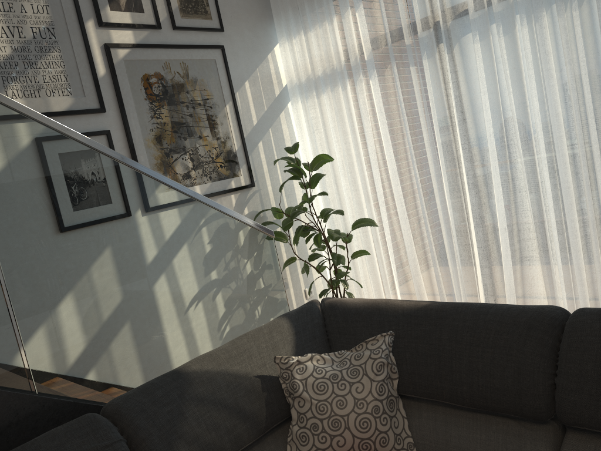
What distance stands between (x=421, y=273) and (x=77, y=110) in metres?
2.36

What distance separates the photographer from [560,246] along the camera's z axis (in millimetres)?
2852

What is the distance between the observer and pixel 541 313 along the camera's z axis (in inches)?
58.3

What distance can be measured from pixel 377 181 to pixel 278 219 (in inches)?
31.3

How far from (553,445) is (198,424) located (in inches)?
37.7

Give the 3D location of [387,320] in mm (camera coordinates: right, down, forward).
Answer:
(300, 328, 1790)

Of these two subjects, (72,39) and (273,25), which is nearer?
(72,39)

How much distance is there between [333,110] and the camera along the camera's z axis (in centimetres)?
367

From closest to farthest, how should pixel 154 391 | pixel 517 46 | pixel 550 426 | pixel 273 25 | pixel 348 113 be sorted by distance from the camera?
pixel 550 426, pixel 154 391, pixel 517 46, pixel 348 113, pixel 273 25

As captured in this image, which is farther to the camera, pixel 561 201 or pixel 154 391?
pixel 561 201

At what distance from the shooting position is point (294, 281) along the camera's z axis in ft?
12.9

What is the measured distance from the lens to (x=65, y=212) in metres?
1.63

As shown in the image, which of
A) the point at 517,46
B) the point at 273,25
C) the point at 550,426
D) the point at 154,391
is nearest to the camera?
the point at 550,426

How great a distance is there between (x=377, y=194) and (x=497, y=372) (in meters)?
2.21

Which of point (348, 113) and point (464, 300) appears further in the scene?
point (348, 113)

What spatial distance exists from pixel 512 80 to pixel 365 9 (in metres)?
1.06

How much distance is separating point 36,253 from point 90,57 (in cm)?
172

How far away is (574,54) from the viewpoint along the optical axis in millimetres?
2642

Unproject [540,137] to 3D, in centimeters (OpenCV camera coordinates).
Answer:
(129, -47, 279)

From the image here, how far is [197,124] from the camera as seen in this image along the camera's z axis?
3375mm

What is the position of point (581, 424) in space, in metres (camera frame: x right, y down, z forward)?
(0.69, 0.49, 1.28)

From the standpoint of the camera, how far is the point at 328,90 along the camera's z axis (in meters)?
3.66

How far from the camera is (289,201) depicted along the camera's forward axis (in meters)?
3.94
